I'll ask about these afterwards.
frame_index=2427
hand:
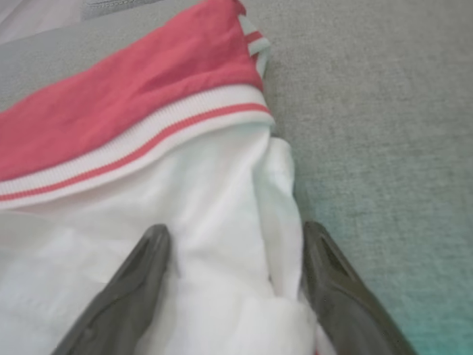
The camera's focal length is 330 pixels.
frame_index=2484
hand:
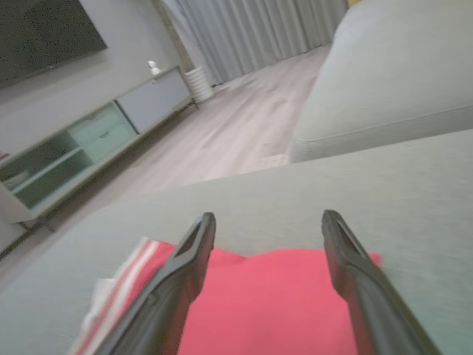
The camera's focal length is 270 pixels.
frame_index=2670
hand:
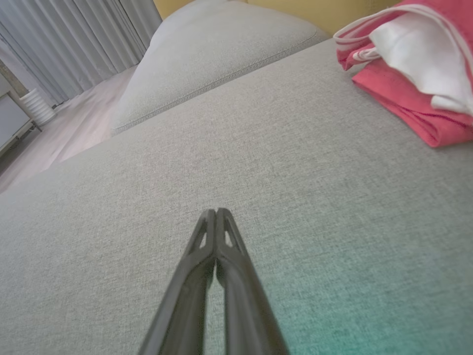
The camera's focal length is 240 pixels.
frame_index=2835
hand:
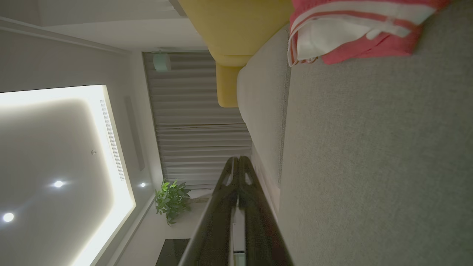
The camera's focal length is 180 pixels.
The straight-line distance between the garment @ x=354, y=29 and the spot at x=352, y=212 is 6.3 in.
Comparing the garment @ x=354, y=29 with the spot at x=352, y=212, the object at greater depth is the spot at x=352, y=212.
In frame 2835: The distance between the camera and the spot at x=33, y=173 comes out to 69.2 in.
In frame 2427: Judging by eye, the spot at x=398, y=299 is 3.0 in from the camera.
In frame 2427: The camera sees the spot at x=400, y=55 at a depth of 5.3 in.
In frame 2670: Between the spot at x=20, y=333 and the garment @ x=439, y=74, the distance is 13.0 in.
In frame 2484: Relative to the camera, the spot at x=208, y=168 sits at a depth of 59.5 in.
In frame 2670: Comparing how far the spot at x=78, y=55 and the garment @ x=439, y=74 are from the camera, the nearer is the garment @ x=439, y=74.
